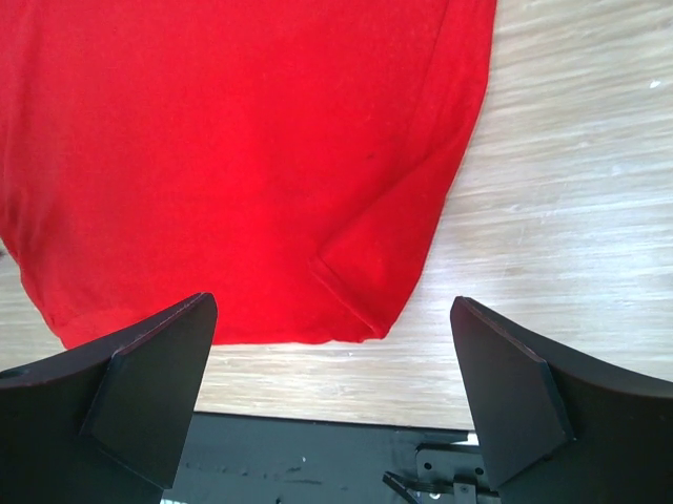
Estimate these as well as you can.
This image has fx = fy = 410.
Along the gripper's pointing direction, the red cloth at 258,154 lies ahead of the fingertips by 21.4 centimeters.
The left/right displacement of the red cloth at 258,154 relative to the tool tip is 6.8 centimeters left.
